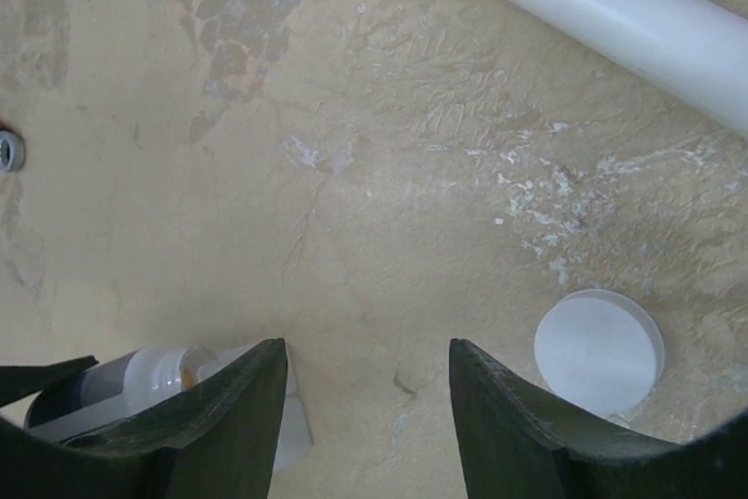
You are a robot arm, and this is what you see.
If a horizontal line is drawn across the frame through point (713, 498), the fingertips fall above it.
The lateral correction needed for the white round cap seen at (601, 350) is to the right.
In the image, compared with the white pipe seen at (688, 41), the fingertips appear lower.
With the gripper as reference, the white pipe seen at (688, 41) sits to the right.
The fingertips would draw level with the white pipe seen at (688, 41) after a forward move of 5 centimeters.
